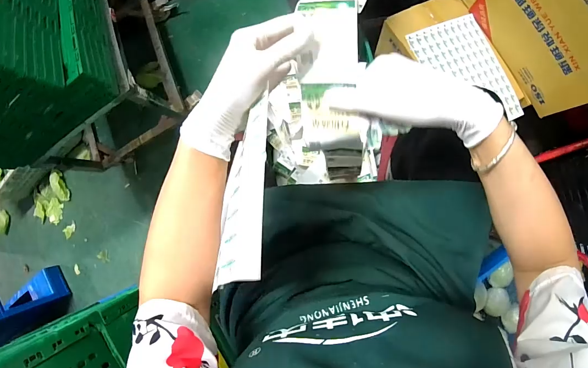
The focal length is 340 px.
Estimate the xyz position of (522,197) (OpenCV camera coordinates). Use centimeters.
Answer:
(21.9, 0.8, 27.2)

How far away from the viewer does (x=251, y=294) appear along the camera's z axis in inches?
19.96

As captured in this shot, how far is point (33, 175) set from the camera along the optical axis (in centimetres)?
119.3

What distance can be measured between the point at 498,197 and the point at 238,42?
0.294 metres

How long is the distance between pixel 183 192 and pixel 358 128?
18.0 centimetres

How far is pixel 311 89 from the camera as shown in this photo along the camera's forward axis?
31.7 cm

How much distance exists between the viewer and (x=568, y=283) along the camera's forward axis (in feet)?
0.801

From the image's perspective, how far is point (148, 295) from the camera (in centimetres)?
32.3

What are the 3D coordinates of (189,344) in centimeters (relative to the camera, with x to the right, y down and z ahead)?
(-9.2, 13.8, 26.4)

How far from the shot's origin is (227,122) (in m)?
0.314

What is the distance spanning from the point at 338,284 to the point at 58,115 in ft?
2.258

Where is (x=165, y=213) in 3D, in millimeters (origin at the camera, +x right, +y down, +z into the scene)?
(-129, 28, 323)

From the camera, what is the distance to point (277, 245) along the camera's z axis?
506 millimetres

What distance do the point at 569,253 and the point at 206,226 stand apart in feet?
1.262

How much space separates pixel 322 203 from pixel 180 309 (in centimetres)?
27.0

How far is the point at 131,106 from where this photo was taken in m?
1.205

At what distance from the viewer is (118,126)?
4.003ft

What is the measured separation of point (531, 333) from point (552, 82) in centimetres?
59.9
